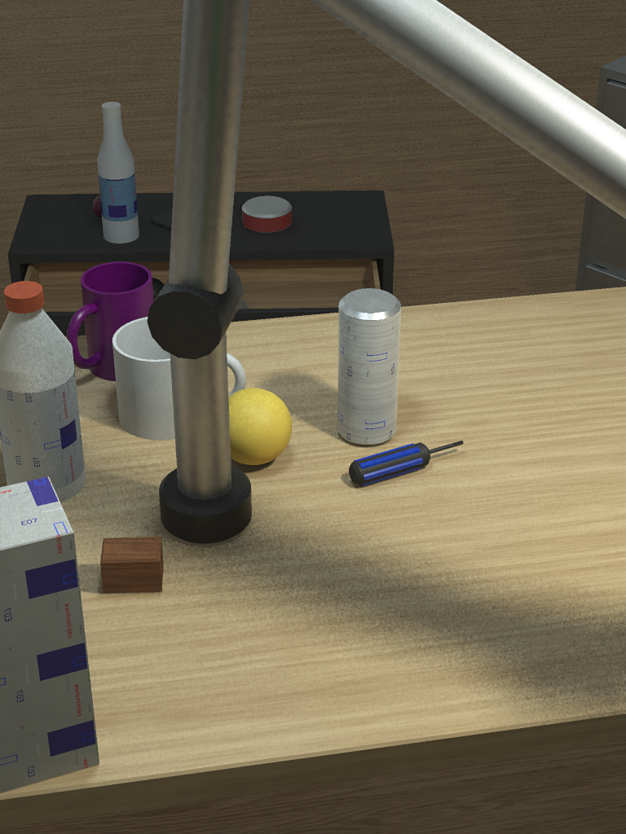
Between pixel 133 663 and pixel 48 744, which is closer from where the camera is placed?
pixel 48 744

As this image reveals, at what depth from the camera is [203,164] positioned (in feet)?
3.271

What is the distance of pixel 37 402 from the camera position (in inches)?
45.42

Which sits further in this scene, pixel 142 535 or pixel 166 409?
pixel 166 409

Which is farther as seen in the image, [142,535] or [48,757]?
[142,535]

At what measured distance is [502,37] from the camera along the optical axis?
4833 millimetres

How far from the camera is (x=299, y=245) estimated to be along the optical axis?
2414 millimetres

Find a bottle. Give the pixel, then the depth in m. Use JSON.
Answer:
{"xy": [38, 396], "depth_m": 1.151}

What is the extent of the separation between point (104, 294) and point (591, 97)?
332.1 cm

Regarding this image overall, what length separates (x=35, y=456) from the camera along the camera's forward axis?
118.1cm

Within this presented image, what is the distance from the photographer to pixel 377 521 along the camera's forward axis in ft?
3.902

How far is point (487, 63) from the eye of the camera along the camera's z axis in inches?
34.22

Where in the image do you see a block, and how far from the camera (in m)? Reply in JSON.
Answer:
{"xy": [132, 564], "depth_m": 1.097}

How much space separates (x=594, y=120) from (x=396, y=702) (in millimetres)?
421

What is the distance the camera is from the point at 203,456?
113.3cm

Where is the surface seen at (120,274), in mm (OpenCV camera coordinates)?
(-185, -137, 1383)

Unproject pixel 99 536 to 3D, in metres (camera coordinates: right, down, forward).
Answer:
(-0.173, 0.097, 1.172)

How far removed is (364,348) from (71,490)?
27.4 centimetres

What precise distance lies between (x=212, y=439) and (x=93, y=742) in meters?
0.272
